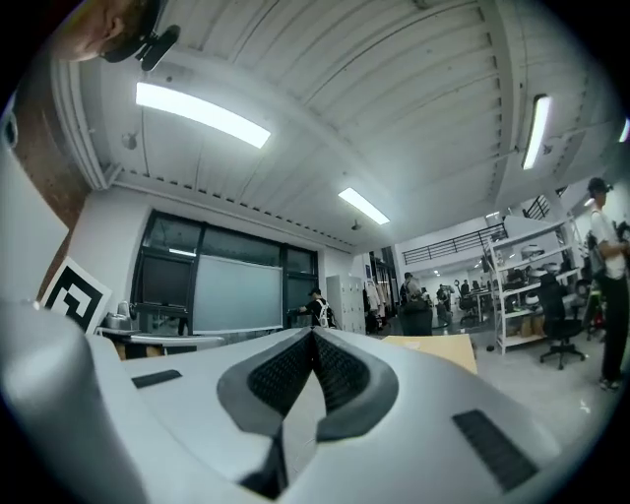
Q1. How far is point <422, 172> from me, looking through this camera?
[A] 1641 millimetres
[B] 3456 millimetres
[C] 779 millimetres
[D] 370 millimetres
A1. [A]

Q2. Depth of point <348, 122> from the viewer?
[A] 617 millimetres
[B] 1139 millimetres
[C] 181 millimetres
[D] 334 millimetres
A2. [B]

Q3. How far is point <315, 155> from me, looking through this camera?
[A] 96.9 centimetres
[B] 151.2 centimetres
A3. [B]

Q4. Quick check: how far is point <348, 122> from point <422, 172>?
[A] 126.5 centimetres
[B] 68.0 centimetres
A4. [A]

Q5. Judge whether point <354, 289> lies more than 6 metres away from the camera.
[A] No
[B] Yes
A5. [A]

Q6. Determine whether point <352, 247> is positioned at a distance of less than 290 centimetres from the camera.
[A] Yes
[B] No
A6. [B]

